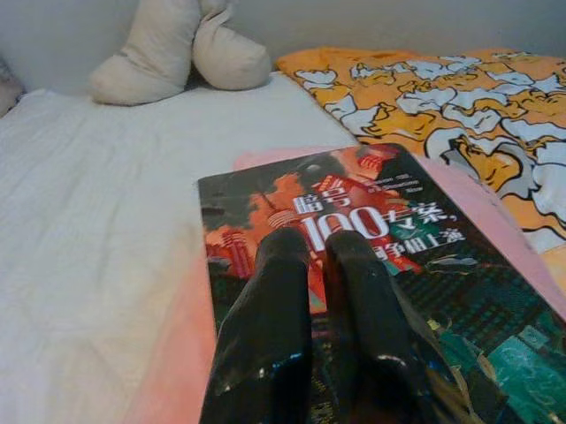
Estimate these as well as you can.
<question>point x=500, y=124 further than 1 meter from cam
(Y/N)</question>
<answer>N</answer>
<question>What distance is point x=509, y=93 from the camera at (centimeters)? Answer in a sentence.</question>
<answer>In this image, the depth of point x=509, y=93 is roughly 78.0 centimeters.</answer>
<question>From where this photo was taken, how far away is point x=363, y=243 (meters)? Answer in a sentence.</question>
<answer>The estimated depth of point x=363, y=243 from the camera is 0.093 meters.</answer>
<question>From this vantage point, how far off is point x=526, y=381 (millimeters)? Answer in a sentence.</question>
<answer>The distance from the camera to point x=526, y=381 is 129 millimeters.</answer>
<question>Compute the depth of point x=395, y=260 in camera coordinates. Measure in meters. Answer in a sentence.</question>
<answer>The camera is separated from point x=395, y=260 by 0.173 meters.</answer>
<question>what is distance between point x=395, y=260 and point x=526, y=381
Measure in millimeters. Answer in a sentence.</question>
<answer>The vector from point x=395, y=260 to point x=526, y=381 has a length of 67 millimeters.</answer>
